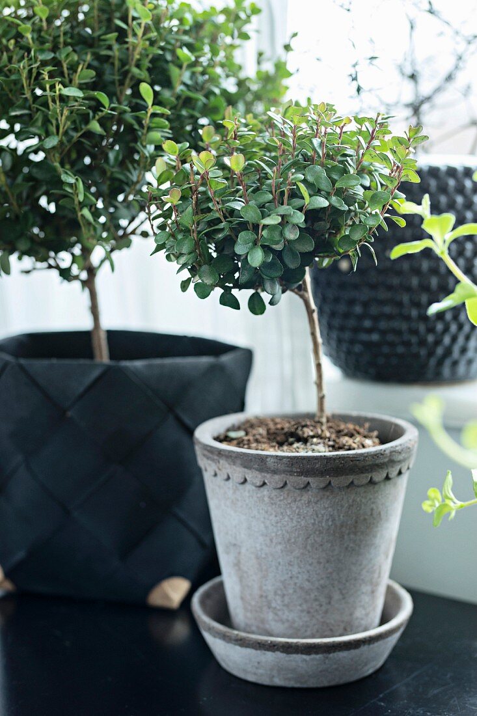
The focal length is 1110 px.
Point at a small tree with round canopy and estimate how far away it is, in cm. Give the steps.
Pixel: (278, 204)
Endpoints: (155, 251), (426, 137)
Apparent size = √((426 − 155)² + (251 − 137)²) = 294 px
True size ≈ 18.2 cm
Distance = focal length × true size ÷ apparent size = 1110 × 18.2 ÷ 294 = 68.7 cm
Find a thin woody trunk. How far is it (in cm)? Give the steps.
Pixel: (314, 343)
Endpoints: (307, 269), (325, 423)
Apparent size = √((325 − 307)² + (423 − 269)²) = 155 px
True size ≈ 11.0 cm
Distance = focal length × true size ÷ apparent size = 1110 × 11.0 ÷ 155 = 78.8 cm
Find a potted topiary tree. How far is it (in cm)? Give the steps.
Pixel: (314, 462)
Endpoints: (275, 114), (311, 634)
Apparent size = √((311 − 275)² + (634 − 114)²) = 521 px
True size ≈ 33.9 cm
Distance = focal length × true size ÷ apparent size = 1110 × 33.9 ÷ 521 = 72.2 cm
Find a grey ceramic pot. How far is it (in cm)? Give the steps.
Pixel: (306, 529)
Endpoints: (261, 632), (357, 413)
Apparent size = √((357 − 261)² + (632 − 413)²) = 239 px
True size ≈ 16.1 cm
Distance = focal length × true size ÷ apparent size = 1110 × 16.1 ÷ 239 = 74.8 cm
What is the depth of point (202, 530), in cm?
89.2
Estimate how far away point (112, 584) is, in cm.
88.4
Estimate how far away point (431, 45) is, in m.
0.947
